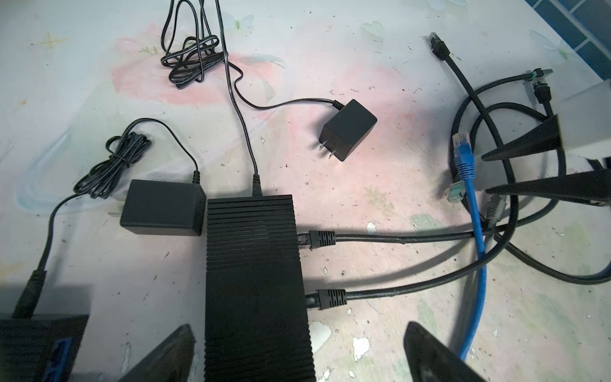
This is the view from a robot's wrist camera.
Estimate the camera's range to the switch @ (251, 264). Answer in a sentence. From the viewpoint of this photo, the switch @ (251, 264) is 6 inches away.
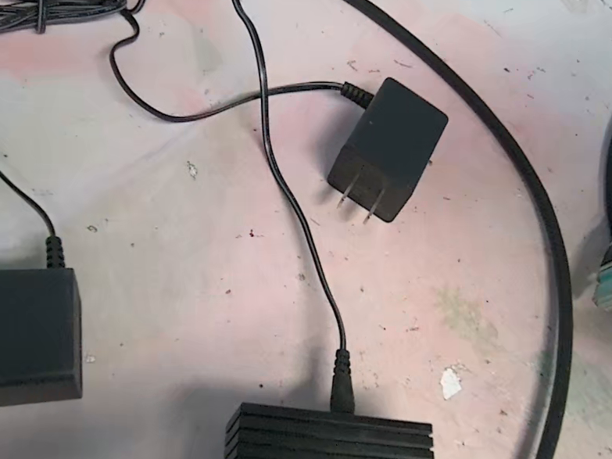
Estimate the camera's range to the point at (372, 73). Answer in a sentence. From the viewpoint of this photo, the point at (372, 73) is 11 inches away.
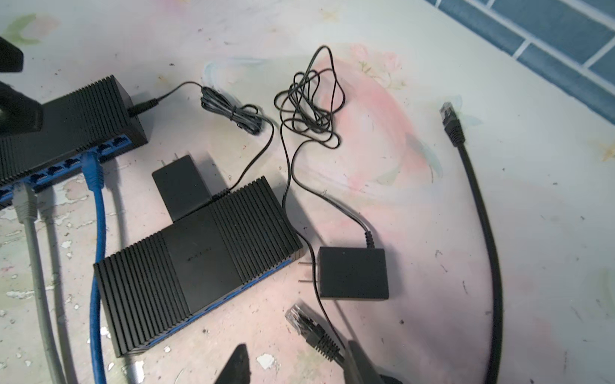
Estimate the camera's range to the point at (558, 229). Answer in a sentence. From the viewpoint of this photo, the point at (558, 229) is 9 inches away.
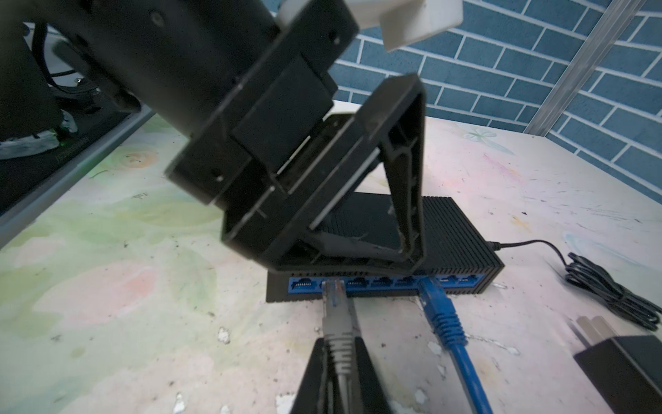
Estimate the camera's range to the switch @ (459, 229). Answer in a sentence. From the viewpoint of this photo, the switch @ (459, 229) is 6 inches away.
